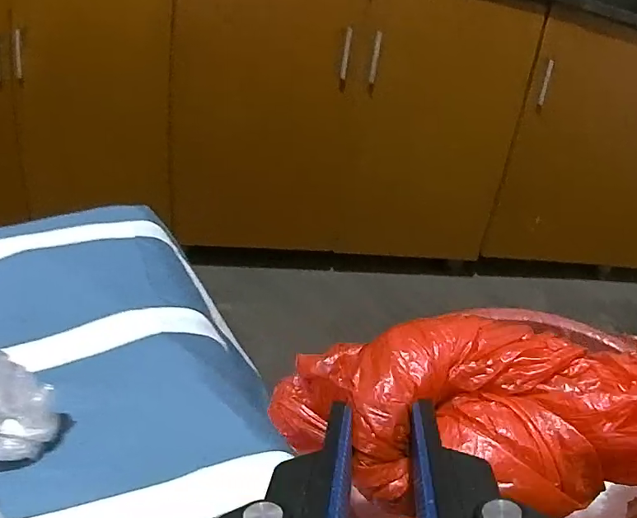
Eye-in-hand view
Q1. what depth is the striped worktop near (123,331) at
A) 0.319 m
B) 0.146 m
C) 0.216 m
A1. A) 0.319 m

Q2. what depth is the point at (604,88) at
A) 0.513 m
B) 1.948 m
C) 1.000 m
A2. C) 1.000 m

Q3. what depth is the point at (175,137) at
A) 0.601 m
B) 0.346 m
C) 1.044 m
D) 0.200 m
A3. C) 1.044 m

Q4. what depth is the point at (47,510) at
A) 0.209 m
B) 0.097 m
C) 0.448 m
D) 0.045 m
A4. A) 0.209 m

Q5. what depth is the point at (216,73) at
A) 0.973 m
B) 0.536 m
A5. A) 0.973 m

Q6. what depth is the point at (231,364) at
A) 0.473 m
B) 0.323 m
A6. B) 0.323 m

